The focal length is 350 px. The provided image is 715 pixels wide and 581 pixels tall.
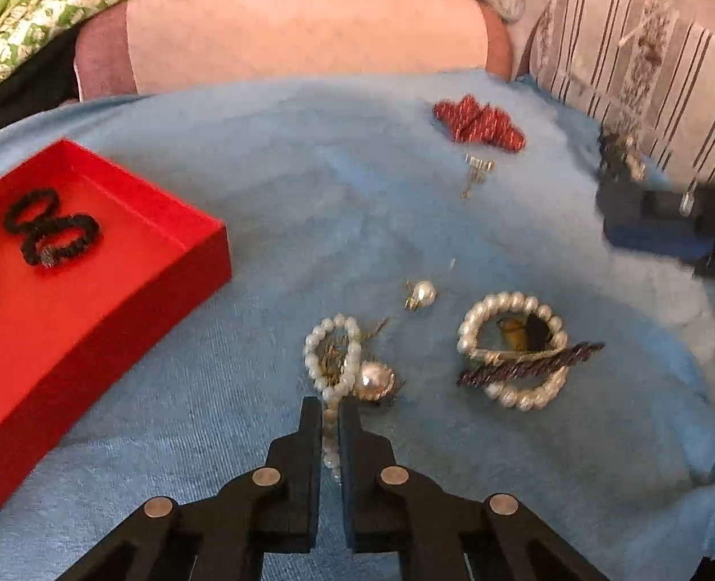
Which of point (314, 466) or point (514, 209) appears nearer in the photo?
point (314, 466)

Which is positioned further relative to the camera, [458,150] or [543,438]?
[458,150]

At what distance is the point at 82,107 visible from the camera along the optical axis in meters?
0.319

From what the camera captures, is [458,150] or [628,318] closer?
[628,318]

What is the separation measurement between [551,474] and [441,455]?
2.19 inches

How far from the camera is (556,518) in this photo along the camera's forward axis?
0.355ft

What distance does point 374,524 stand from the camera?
0.210 feet

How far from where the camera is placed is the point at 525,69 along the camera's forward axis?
0.607m

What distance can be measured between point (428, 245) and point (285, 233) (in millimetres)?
87

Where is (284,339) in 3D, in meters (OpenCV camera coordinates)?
(-0.033, 0.022, 0.156)

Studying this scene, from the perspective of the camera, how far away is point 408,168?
273 mm

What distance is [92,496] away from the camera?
90mm

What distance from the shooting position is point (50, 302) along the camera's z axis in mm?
142

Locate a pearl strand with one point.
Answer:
(333,362)

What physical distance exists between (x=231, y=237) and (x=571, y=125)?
584 mm

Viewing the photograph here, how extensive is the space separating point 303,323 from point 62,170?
11.03 inches

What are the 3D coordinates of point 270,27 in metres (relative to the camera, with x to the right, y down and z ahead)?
(-0.119, -0.398, 0.402)

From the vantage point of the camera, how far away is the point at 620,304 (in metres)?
0.206
